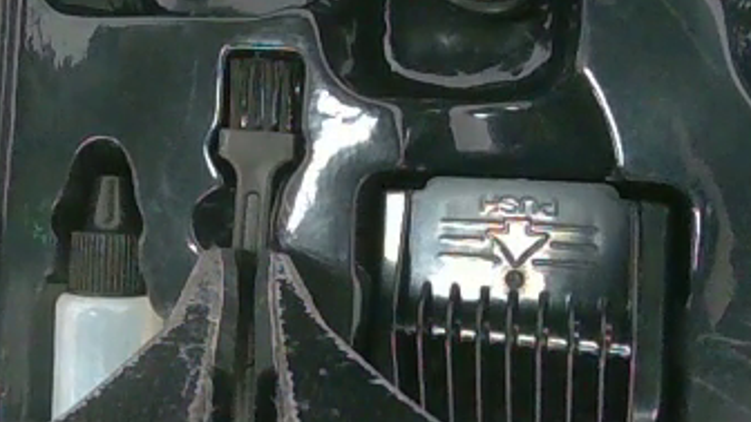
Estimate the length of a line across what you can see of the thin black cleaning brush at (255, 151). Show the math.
Real size ≈ 1.4 cm
Edge pixels: (219, 150), (298, 153)
Apparent size = √((298 − 219)² + (153 − 150)²) = 79 px
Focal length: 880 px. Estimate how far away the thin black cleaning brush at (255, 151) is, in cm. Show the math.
Distance = focal length × real size ÷ apparent size = 880 × 1.4 ÷ 79 = 15.6 cm
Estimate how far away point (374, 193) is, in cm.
15.0
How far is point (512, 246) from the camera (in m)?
0.144
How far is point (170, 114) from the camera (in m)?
0.160
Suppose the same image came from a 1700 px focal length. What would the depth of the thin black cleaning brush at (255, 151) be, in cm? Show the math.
Distance = focal length × real size ÷ apparent size = 1700 × 1.4 ÷ 79 = 30.1 cm
